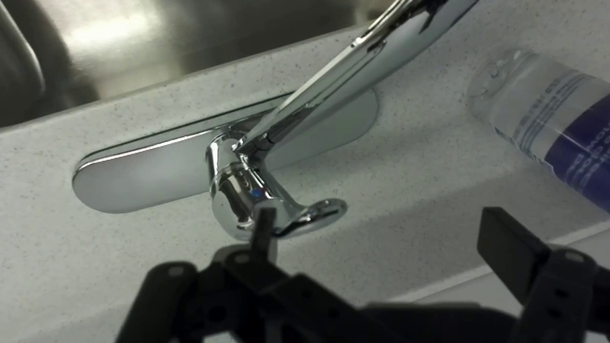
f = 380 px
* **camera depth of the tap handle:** 20.4 centimetres
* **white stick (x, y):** not visible
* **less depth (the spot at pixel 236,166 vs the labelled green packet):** can't see any labelled green packet
